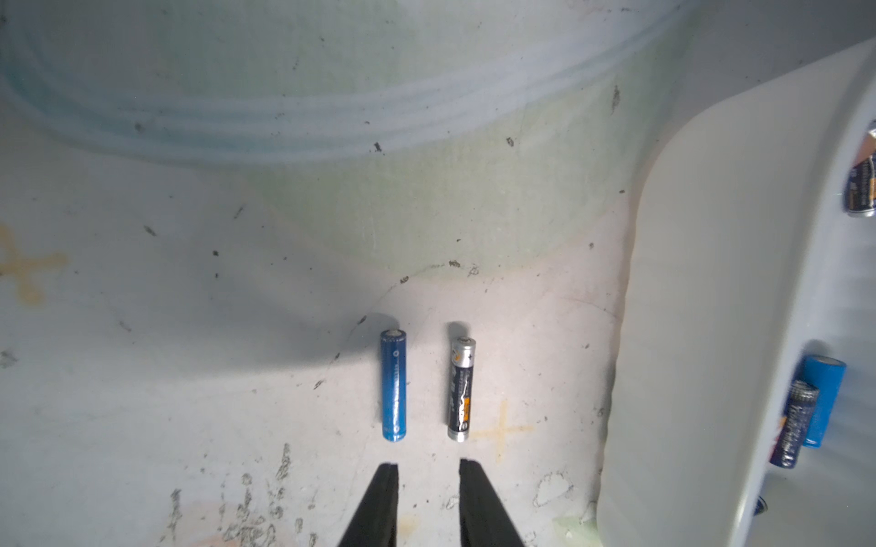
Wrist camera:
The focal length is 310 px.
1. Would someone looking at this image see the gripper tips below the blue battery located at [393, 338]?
yes
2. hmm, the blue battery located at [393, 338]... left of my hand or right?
left
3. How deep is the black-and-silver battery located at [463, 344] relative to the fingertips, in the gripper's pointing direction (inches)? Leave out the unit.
1.5
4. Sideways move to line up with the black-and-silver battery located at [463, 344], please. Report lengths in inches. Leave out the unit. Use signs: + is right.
0.5
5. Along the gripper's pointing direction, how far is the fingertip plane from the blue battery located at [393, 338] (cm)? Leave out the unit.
3.5
